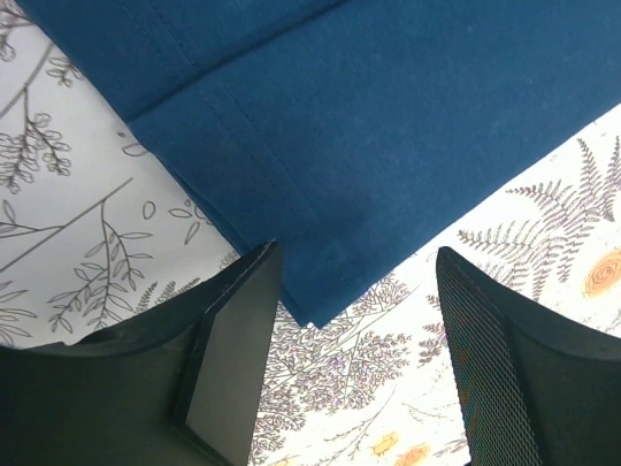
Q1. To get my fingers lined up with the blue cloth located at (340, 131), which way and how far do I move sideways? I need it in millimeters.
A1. Best guess: 5 millimetres left.

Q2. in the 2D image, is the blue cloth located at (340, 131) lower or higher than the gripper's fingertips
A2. In the 2D image, the blue cloth located at (340, 131) appears higher than the gripper's fingertips.

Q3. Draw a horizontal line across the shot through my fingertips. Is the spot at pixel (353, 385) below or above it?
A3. The spot at pixel (353, 385) appears below the fingertips in the shot.

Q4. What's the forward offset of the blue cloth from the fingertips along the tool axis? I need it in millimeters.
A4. 34 millimetres from the fingertips.

